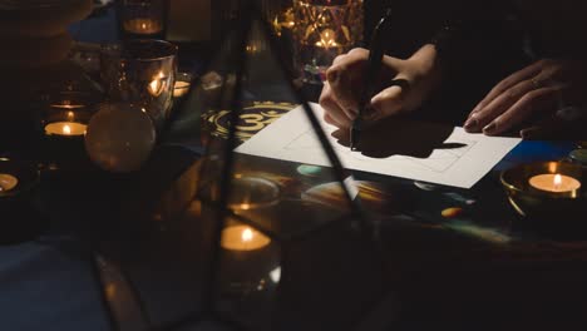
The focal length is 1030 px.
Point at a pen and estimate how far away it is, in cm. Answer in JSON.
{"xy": [370, 75], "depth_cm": 109.9}
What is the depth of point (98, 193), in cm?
95.4
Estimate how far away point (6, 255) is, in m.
0.865
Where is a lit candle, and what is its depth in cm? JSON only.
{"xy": [243, 238], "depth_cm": 75.1}
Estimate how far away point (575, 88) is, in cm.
118.4
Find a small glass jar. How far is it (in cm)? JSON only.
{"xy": [65, 128], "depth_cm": 102.4}
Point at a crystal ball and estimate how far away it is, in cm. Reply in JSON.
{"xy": [121, 137], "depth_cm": 95.1}
